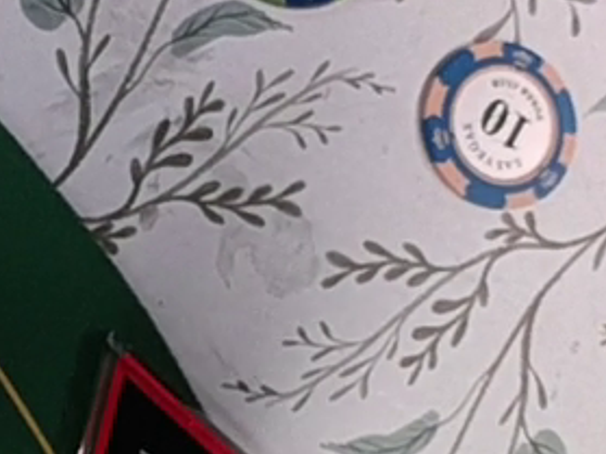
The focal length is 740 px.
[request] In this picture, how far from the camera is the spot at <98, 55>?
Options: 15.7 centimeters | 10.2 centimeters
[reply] 15.7 centimeters
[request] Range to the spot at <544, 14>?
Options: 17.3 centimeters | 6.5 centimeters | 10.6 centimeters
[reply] 17.3 centimeters
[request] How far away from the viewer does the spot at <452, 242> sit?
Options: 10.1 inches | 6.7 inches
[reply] 6.7 inches
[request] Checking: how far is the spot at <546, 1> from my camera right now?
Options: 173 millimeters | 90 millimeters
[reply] 173 millimeters
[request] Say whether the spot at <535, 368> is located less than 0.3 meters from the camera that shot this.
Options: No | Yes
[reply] Yes
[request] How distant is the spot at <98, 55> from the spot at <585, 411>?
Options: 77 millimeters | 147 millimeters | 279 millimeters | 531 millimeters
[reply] 147 millimeters
